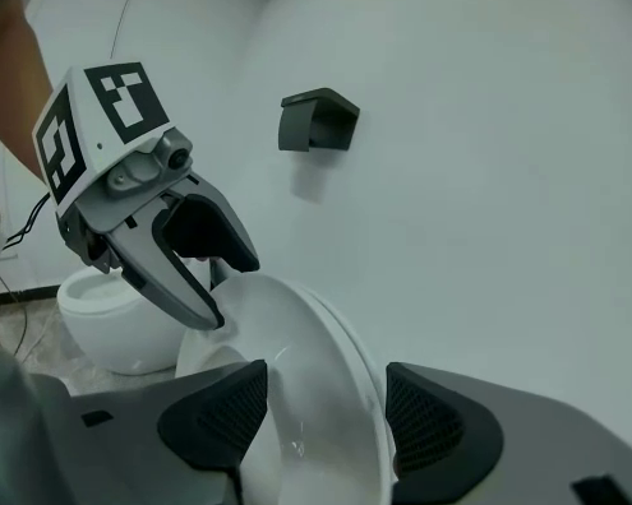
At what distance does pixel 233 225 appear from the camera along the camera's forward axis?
161 millimetres

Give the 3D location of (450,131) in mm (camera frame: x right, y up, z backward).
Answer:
(220, 209, -256)

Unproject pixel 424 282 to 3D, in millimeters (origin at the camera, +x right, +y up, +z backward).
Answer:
(188, -50, -301)

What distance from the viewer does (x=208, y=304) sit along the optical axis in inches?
4.70

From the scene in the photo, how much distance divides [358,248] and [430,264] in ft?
0.509

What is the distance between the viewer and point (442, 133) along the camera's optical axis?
10.46 inches

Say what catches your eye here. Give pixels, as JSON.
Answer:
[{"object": "seat", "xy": [312, 336]}, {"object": "black bracket", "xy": [317, 117]}]

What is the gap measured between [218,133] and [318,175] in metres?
1.102

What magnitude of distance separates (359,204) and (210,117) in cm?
132.2

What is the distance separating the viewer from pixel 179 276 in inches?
4.32

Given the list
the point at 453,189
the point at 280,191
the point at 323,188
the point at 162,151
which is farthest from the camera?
the point at 280,191

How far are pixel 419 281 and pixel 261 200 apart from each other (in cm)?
60.9

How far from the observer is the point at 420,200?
30.4cm

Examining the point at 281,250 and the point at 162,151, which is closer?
the point at 162,151

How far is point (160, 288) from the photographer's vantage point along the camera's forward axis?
0.098m

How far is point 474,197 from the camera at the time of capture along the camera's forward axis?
0.239 meters

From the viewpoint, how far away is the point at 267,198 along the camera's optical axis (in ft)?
2.221

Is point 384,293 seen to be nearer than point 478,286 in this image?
No
